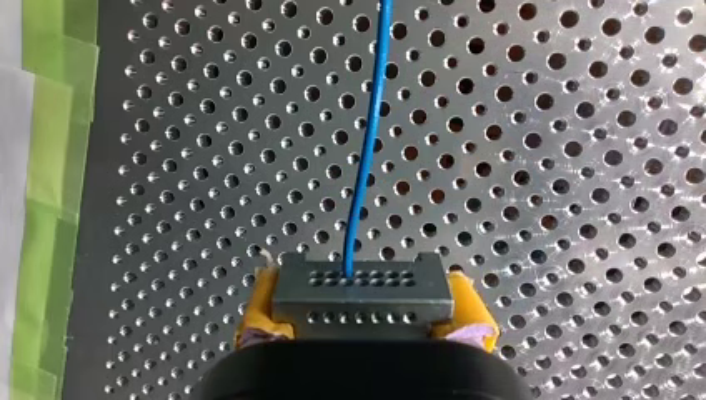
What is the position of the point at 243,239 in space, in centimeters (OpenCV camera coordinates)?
(-6.8, 1.5, 30.8)

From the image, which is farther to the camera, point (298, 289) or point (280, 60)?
point (280, 60)

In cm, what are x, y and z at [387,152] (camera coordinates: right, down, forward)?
(1.8, -3.4, 27.8)

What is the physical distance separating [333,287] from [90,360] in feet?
1.000

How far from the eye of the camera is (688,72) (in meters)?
0.241

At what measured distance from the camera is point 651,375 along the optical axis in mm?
280

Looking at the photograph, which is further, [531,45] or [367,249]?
[367,249]

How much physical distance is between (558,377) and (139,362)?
272 millimetres

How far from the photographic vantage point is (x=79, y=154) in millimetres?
315

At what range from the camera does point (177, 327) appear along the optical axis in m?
0.333

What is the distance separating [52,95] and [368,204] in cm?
20.6

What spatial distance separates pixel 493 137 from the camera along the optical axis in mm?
271

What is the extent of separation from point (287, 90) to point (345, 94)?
0.033 metres

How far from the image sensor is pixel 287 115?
0.284m

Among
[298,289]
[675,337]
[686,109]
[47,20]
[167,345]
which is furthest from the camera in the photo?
[167,345]

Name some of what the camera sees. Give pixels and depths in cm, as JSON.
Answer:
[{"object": "connector", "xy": [363, 292], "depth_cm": 12.2}]

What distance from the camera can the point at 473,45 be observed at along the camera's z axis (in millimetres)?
262

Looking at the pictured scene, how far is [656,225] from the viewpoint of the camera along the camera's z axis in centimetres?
26.3
